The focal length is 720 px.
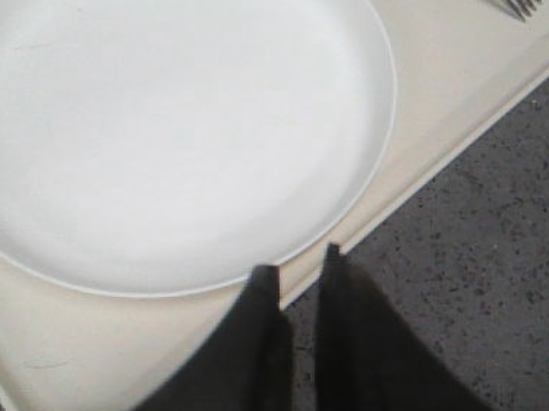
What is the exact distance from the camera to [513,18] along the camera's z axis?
0.323 metres

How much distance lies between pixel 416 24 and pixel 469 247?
11.0 centimetres

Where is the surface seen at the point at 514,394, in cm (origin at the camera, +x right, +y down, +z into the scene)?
(8.4, 6.6, 25.5)

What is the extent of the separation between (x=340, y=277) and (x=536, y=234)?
0.192m

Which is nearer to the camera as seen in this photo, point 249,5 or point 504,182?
point 504,182

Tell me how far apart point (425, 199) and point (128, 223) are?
11.7 centimetres

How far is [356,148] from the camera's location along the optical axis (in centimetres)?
29.3

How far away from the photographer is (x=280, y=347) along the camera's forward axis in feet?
0.321

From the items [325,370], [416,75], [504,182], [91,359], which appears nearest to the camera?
[325,370]

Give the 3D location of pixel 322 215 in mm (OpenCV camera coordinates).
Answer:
(19, 4, 277)

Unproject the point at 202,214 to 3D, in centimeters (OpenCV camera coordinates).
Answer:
(-2.8, 0.3, 28.2)

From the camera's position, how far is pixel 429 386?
0.081 m

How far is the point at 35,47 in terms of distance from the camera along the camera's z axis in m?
0.316

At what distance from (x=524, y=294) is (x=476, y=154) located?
0.061 meters

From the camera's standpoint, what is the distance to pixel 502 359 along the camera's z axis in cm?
26.0

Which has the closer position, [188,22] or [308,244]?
[308,244]

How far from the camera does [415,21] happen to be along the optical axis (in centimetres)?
32.3

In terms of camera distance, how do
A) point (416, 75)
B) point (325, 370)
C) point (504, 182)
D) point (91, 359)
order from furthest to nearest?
point (416, 75), point (504, 182), point (91, 359), point (325, 370)

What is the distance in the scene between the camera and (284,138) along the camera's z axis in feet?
0.973

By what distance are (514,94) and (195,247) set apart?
151 millimetres

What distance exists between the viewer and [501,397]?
0.254m

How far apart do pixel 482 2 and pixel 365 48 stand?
66mm

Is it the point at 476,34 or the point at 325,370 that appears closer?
the point at 325,370
